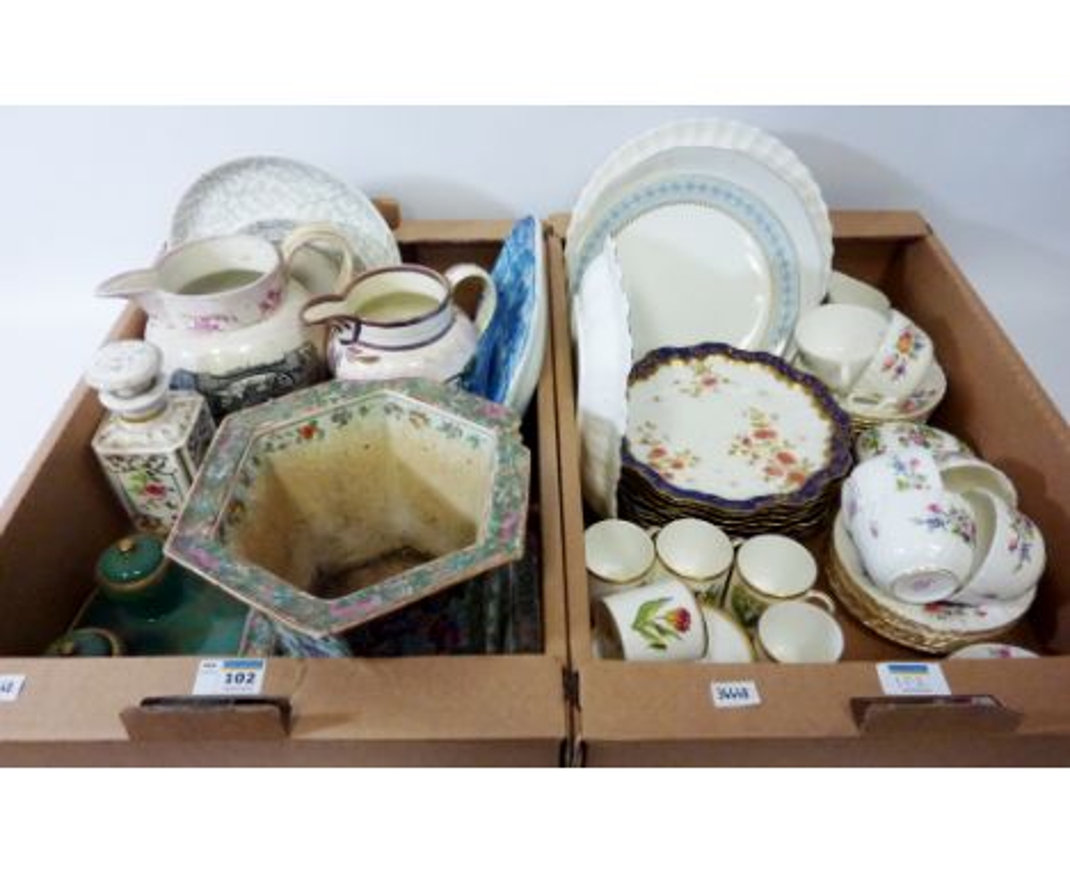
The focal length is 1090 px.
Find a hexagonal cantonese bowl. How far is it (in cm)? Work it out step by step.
Location: (355, 499)
Edges: (168, 545), (529, 462)
Span in pixels = sqrt((529 - 168)^2 + (545 - 462)^2) = 370 px
Real span ≈ 29.6 cm
Depth = focal length * real span / span in pixels = 1090 * 29.6 / 370 = 87.2 cm
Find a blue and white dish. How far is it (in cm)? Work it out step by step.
Location: (703, 243)
Edges: (586, 186), (826, 284)
Span in pixels = sqrt((826 - 586)^2 + (284 - 186)^2) = 259 px
Real span ≈ 27.0 cm
Depth = focal length * real span / span in pixels = 1090 * 27.0 / 259 = 113.6 cm
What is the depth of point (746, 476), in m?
1.033
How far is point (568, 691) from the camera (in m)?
0.794
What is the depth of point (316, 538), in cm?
92.4
